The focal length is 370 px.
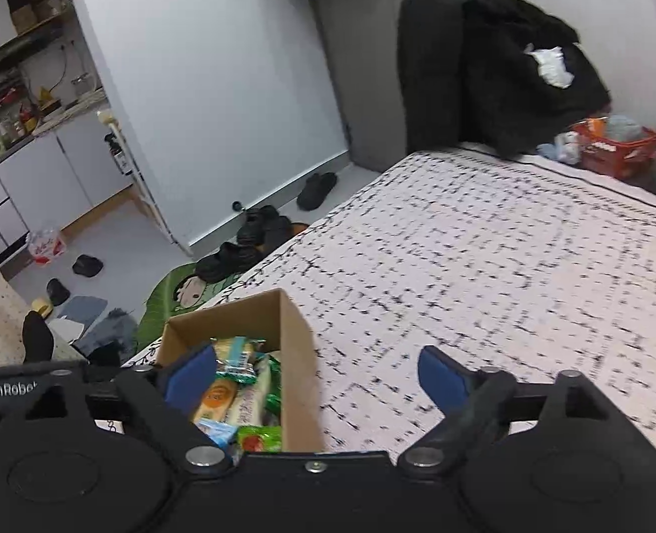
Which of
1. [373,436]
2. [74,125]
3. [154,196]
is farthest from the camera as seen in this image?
[74,125]

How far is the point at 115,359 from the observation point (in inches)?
43.06

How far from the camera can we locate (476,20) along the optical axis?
20.75 inches

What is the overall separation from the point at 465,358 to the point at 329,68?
5.098 feet

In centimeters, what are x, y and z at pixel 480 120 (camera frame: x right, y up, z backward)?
(28.3, 26.7, -60.9)

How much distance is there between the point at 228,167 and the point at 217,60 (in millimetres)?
440

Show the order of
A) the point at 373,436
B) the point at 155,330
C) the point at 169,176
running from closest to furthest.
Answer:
the point at 373,436
the point at 155,330
the point at 169,176

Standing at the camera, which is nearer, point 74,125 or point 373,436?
point 373,436

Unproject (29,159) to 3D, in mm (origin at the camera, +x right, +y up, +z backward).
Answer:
(-1889, 676, -1732)

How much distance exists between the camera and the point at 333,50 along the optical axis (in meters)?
1.454

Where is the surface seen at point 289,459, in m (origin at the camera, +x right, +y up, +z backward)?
(-0.006, -0.033, -0.058)

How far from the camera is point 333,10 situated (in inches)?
51.08

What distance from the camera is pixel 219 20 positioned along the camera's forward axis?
114.9cm

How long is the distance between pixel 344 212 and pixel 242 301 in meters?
0.297

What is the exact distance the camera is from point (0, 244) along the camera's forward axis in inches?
81.70

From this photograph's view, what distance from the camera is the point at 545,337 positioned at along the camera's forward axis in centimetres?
34.7

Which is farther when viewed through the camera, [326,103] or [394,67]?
[326,103]

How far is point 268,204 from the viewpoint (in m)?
1.607

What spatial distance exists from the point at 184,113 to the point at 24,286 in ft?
5.308

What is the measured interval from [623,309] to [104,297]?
174.3cm

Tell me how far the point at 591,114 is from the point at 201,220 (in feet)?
4.569

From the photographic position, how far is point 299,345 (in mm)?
355

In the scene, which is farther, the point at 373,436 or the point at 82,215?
the point at 82,215
